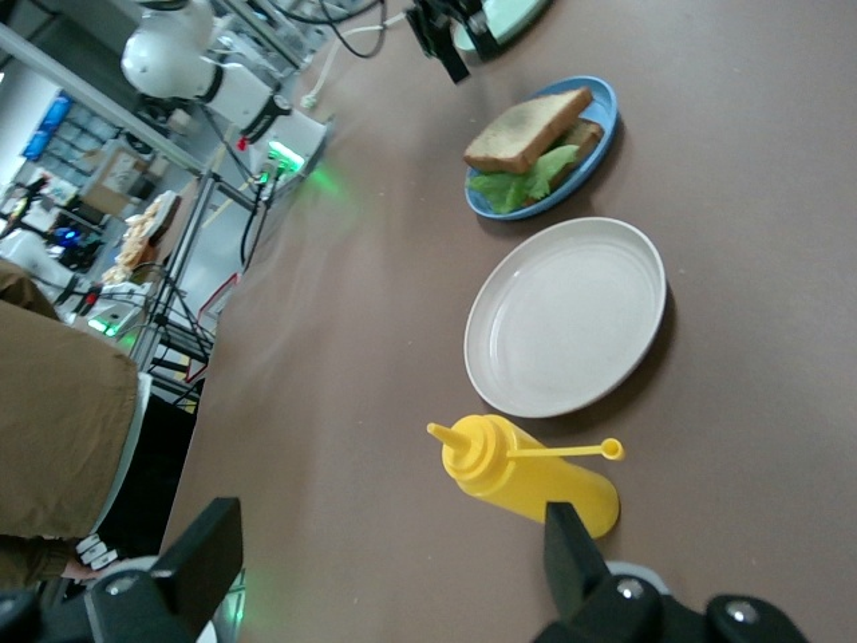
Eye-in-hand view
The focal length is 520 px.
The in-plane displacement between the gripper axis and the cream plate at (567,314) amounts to 137 millimetres to the right and 32 millimetres up.
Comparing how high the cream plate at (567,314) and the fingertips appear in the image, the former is higher.
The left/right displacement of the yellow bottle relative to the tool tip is 59 millimetres to the right.
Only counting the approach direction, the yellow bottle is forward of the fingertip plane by 111 millimetres.
